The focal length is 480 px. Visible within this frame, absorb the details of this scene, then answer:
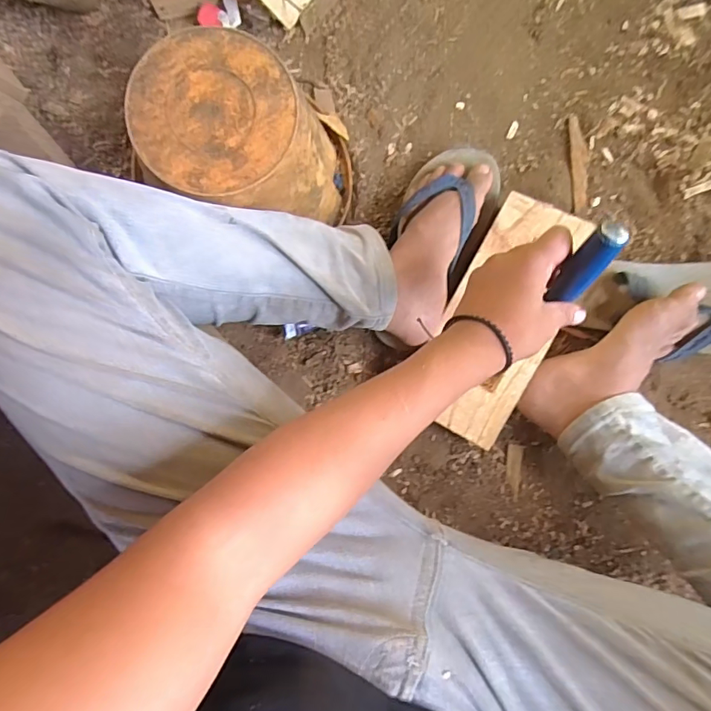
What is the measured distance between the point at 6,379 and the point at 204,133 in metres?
0.28

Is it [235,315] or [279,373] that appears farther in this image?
[279,373]

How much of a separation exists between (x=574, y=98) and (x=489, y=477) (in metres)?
0.46

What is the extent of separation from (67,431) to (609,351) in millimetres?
498

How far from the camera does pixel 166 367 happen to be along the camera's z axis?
323 mm

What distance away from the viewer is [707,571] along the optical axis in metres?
0.40

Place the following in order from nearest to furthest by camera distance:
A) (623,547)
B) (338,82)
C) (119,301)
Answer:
(119,301)
(623,547)
(338,82)

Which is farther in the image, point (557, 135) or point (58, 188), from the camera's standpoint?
point (557, 135)

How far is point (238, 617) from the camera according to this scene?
0.23 meters

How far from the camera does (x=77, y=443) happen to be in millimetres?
310

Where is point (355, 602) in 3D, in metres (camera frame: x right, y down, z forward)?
(0.000, 0.154, 0.298)

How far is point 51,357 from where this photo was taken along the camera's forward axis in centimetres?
30.5

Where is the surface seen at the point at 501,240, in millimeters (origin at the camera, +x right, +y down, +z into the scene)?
(160, -127, 527)

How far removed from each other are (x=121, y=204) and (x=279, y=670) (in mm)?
331

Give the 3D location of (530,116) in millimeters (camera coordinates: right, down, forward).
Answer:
(212, -290, 581)

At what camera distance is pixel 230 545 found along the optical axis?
0.23 metres

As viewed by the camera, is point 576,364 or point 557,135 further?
point 557,135

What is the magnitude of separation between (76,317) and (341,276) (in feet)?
0.78

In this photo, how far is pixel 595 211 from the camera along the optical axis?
568mm

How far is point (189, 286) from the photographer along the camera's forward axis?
1.277 feet

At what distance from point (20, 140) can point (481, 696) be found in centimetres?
67.2

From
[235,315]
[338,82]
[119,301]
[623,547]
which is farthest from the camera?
[338,82]

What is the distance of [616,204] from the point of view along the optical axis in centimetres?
56.1
